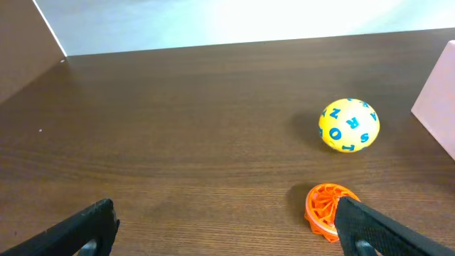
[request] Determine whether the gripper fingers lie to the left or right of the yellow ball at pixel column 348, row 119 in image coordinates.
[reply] Left
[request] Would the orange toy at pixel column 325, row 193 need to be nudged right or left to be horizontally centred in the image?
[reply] Left
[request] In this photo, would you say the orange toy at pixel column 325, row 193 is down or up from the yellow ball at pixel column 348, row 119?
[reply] Down
